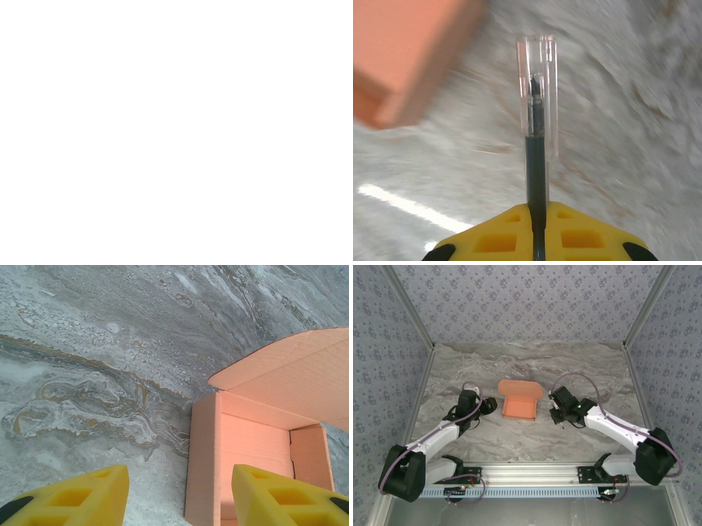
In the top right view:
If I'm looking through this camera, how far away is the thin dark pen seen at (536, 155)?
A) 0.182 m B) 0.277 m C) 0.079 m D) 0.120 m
C) 0.079 m
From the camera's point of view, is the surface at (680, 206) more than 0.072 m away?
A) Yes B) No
A) Yes
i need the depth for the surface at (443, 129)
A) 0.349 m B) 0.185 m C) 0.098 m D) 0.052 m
B) 0.185 m
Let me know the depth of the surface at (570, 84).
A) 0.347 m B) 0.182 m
B) 0.182 m
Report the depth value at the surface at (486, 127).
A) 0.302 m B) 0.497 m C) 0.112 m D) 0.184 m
D) 0.184 m
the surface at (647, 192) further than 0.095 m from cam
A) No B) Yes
B) Yes
